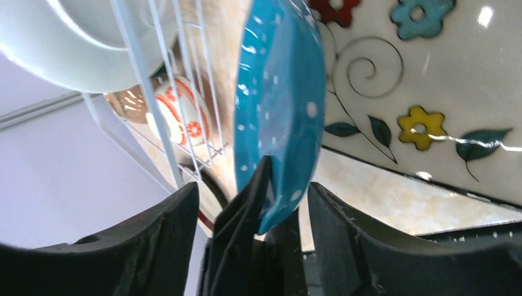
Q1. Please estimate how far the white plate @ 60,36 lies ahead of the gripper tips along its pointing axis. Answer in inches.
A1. 4.7 inches

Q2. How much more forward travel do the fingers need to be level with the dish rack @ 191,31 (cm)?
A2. 27.2 centimetres

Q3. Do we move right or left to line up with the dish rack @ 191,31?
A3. Left

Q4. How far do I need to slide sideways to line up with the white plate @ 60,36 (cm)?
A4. Left: 15.2 centimetres

